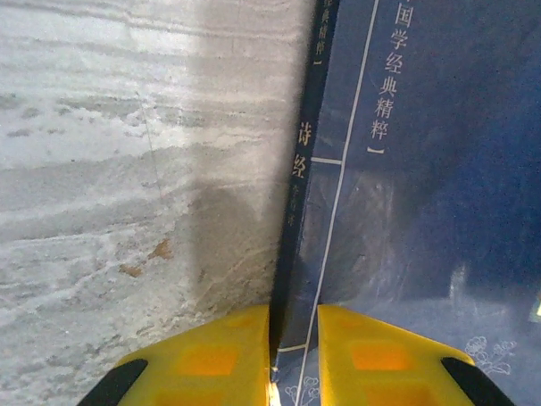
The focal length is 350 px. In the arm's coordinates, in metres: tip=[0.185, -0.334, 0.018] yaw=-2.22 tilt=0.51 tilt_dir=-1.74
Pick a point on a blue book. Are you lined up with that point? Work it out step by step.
Blue book: pixel (443, 201)
Spot straight below the gripper: (291, 324)
Gap right in the picture ≈ 0.041 m
Gap up in the picture ≈ 0.031 m
Picture right, in the arm's axes = (cos(yaw), sin(yaw)) = (cos(-2.22), sin(-2.22)) = (-0.605, -0.797)
Picture up, in the arm's axes = (-sin(yaw), cos(yaw)) = (0.797, -0.605)
Move = gap right · picture right + gap up · picture up = 0.041 · (-0.605, -0.797) + 0.031 · (0.797, -0.605) = (0.000, -0.051) m
Target = tip + move = (0.185, -0.334) + (0.000, -0.051) = (0.185, -0.385) m
Length of the move = √(0.000² + (-0.051)²) = 0.051 m
Lined up (within 0.02 m)? 0.051 ≥ 0.02, so no
